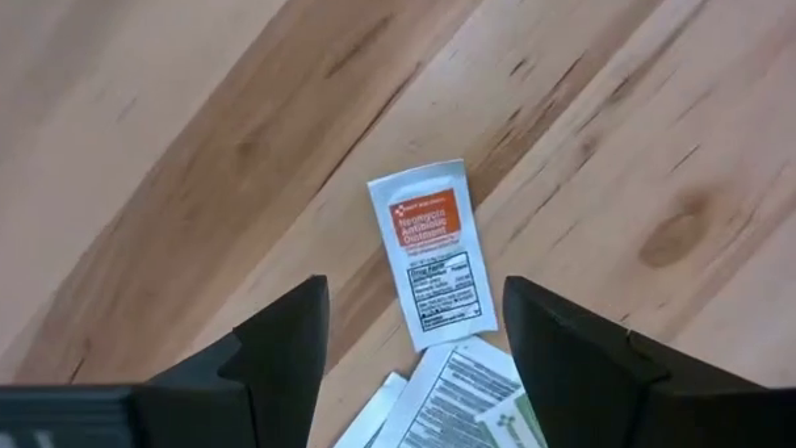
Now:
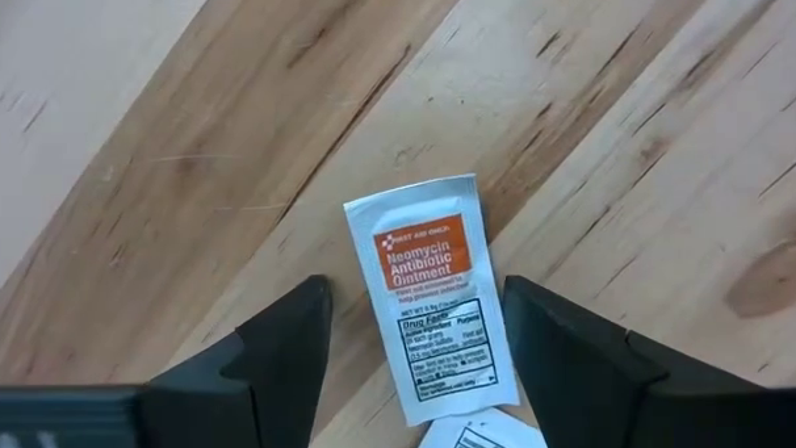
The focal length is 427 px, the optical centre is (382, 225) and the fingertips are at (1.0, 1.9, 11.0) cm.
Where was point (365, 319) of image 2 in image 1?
[386, 269]
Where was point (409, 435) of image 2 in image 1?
[411, 357]
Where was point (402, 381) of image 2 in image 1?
[410, 316]
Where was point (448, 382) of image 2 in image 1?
[445, 316]
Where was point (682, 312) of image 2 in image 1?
[608, 264]
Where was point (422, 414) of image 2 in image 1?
[425, 341]
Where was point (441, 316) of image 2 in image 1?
[439, 266]
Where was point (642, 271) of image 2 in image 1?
[582, 234]
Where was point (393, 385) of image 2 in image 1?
[403, 318]
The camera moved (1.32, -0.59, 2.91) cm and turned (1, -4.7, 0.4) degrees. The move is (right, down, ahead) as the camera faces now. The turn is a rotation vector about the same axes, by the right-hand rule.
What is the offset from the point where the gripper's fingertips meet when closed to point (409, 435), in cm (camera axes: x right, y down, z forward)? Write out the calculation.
Match in image 1: (411, 357)
Lens distortion: small
Without the rotation = (411, 357) rotated by (-1, 4.7, -0.4) degrees = (448, 366)
Shift in y = 366 - 435 = -69 px
Pixels from centre = 366 - 225 = 141 px
Depth = (focal length * move down - pixels from centre * move ahead) / shift = (427 * (-0.59) - 141 * 2.91) / (-69) = (-251.93 - 410.31) / (-69) = -662.24 / (-69) = 9.6 cm
Right of the camera = (x - centre x) * depth / focal length = (409 - 382) * 9.6 / 427 = 0.6 cm
Down from the camera = (y - centre y) * depth / focal length = (435 - 225) * 9.6 / 427 = 4.7 cm
From the fingertips = (right, down, depth) - fingertips = (0.6, 4.7, 9.6) - (1.0, 1.9, 11.0) = (-0.4, 2.8, -1.4) cm
Is that point where the fingertips would close? no
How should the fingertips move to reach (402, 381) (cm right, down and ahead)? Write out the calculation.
Match in image 1: (410, 316)
Lens distortion: small
Without the rotation = (410, 316) rotated by (-1, 4.7, -0.4) degrees = (446, 324)
Shift in y = 324 - 381 = -57 px
Pixels from centre = 324 - 225 = 99 px
Depth = (focal length * move down - pixels from centre * move ahead) / shift = (427 * (-0.59) - 99 * 2.91) / (-57) = (-251.93 - 288.09) / (-57) = -540.02 / (-57) = 9.5 cm
Right of the camera = (x - centre x) * depth / focal length = (402 - 382) * 9.5 / 427 = 0.4 cm
Down from the camera = (y - centre y) * depth / focal length = (381 - 225) * 9.5 / 427 = 3.5 cm
From the fingertips = (right, down, depth) - fingertips = (0.4, 3.5, 9.5) - (1.0, 1.9, 11.0) = (-0.6, 1.6, -1.5) cm
Is that point where the fingertips would close? yes
